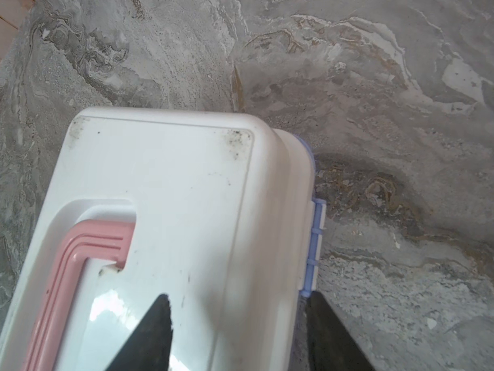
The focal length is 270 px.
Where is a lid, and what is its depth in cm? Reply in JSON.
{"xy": [178, 168], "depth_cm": 12.6}
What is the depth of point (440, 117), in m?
0.201
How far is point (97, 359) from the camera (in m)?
0.117
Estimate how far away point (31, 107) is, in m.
0.432
